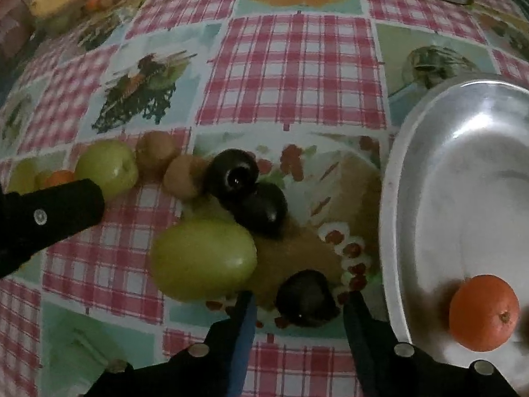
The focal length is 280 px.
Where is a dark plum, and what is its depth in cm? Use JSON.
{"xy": [306, 297], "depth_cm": 11.9}
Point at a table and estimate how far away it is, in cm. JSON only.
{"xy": [299, 55], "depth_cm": 16.9}
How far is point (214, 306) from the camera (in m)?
0.135
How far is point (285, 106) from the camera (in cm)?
15.9
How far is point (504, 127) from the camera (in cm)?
14.6
